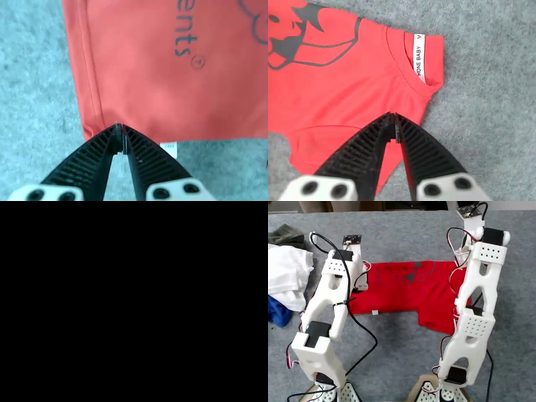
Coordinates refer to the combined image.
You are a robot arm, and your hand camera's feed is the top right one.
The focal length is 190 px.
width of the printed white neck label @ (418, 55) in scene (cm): 1
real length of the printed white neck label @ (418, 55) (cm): 4
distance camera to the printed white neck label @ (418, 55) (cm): 19
